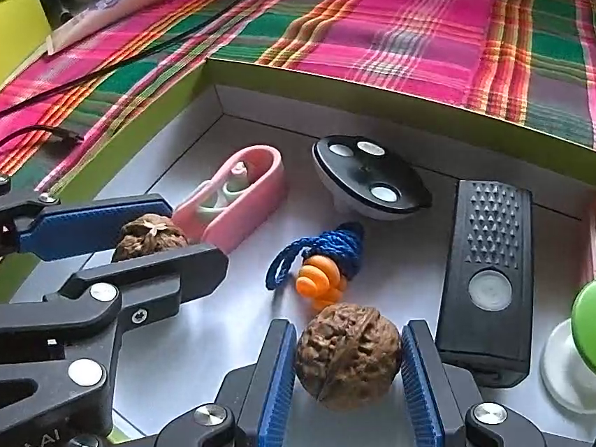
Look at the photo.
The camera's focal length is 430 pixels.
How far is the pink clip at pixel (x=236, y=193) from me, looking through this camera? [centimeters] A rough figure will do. 16
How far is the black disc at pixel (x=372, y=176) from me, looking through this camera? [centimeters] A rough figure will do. 15
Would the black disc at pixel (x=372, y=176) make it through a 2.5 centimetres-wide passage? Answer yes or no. no
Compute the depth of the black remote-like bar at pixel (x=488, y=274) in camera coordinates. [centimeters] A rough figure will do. 12
